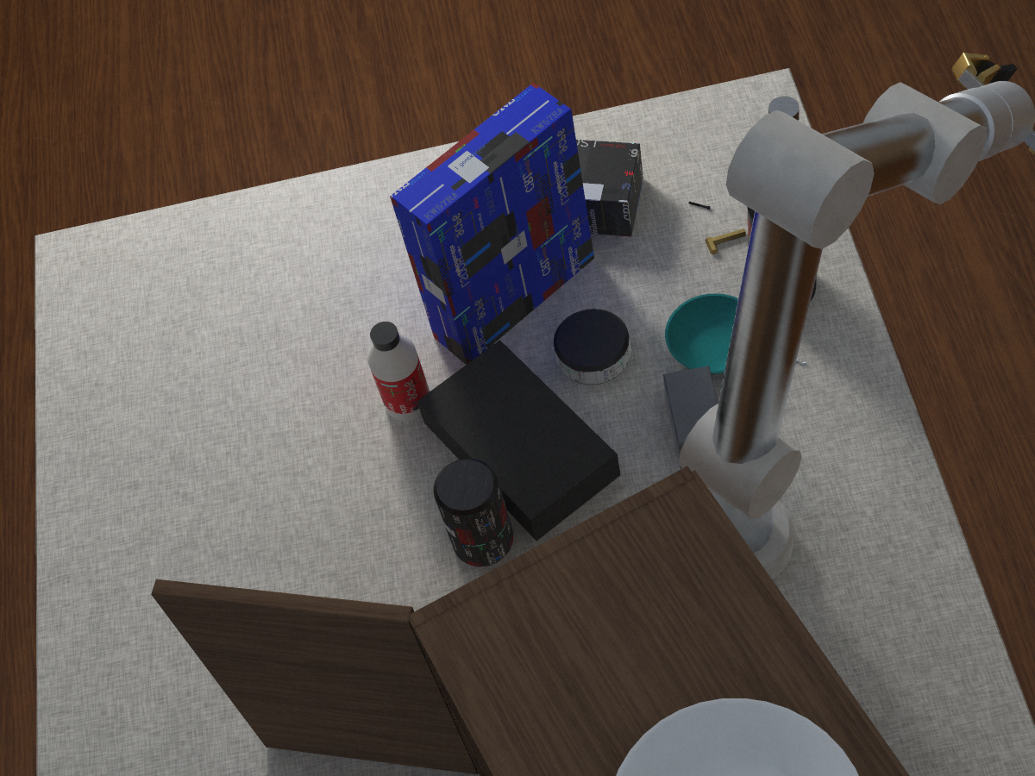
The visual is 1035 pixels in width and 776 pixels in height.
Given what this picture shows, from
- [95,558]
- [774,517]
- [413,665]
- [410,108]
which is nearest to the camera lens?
[413,665]

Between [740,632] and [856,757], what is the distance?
0.420 feet

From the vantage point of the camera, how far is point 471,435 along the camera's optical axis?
1.729 metres

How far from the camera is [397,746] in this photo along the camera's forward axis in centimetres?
153.9

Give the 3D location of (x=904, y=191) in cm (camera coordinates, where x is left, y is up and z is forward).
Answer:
(-72.2, 36.6, 299.3)

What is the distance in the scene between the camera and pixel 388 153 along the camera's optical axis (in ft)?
10.549

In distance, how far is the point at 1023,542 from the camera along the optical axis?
2581 millimetres

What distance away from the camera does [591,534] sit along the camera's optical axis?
129.1 cm

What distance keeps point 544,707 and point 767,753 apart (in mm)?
170

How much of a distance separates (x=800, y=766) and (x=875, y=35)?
2.334 m

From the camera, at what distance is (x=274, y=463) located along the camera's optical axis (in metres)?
1.800

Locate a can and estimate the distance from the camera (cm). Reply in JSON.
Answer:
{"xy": [473, 512], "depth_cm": 159.5}

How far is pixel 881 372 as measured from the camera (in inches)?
69.24

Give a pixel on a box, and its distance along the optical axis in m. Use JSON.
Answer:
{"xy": [520, 438], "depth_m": 1.719}

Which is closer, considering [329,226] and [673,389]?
[673,389]

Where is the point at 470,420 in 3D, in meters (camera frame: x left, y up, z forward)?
(0.051, -0.035, 1.740)

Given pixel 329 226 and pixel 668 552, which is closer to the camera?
pixel 668 552

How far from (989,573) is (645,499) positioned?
1.432 meters

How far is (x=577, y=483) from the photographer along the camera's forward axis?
1680 mm
